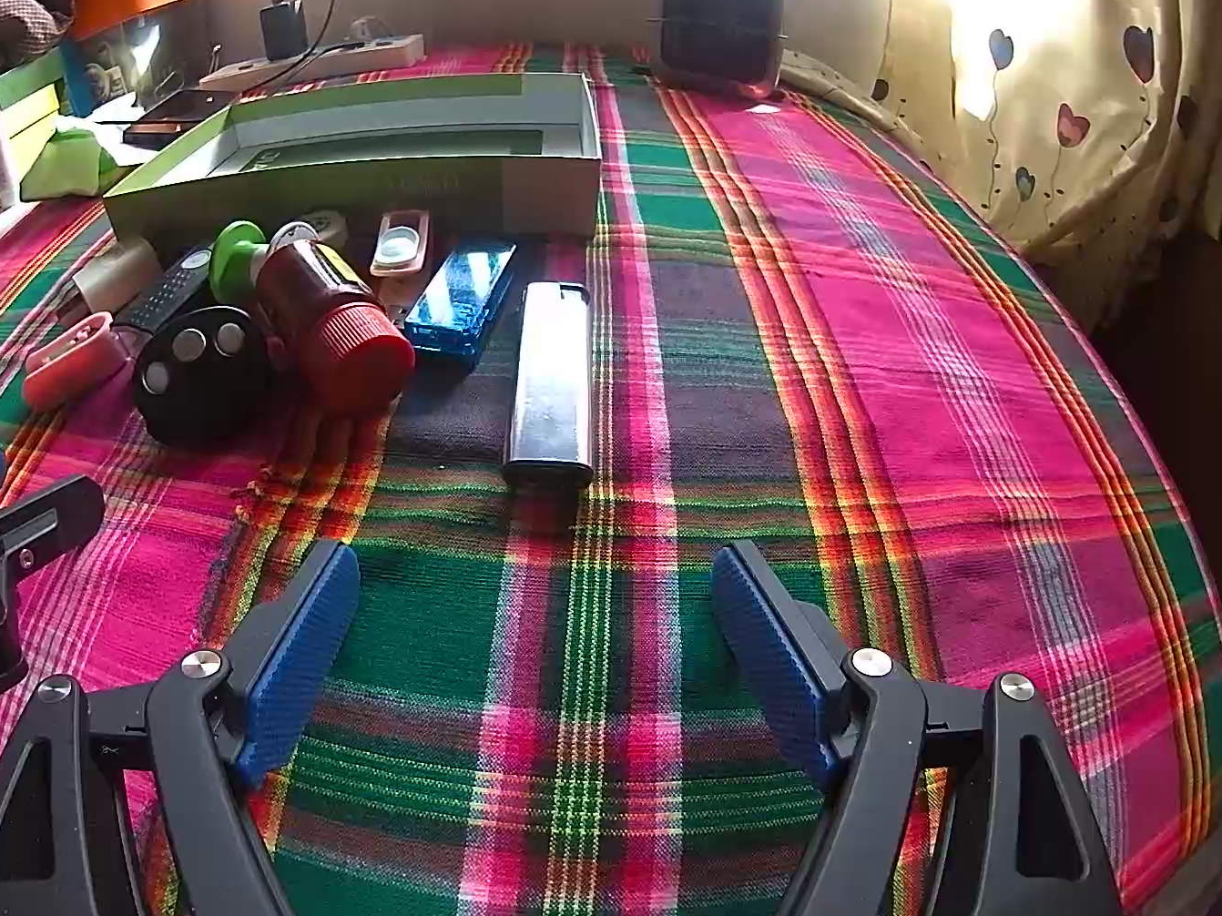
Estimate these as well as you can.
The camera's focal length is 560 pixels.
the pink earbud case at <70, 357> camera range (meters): 0.153
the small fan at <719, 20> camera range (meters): 0.366
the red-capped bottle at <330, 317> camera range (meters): 0.143
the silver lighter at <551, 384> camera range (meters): 0.150
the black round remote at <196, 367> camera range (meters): 0.142
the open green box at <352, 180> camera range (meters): 0.205
